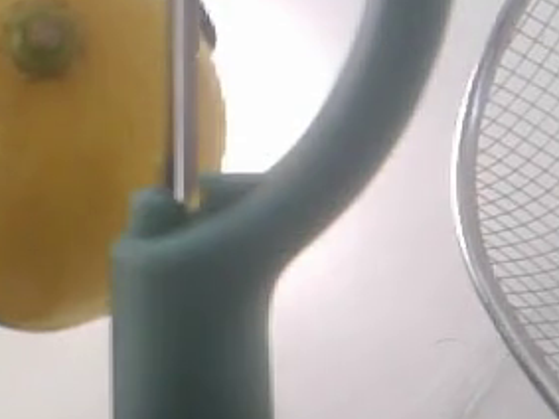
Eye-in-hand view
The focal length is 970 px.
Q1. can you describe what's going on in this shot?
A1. a dull green, y-shaped tool with a thin metal strip stands in the foreground, overlapping a rounded yellow fruit on the left. part of a round wire mesh item with a metal rim shows on the right. everything is against a pale, whitish background.

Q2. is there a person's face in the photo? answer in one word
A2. no

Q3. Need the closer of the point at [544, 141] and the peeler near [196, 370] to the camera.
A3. peeler near [196, 370]

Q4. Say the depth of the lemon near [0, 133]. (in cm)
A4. 12

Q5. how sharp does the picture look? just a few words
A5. a bit soft and blurry

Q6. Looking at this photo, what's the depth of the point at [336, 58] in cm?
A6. 50

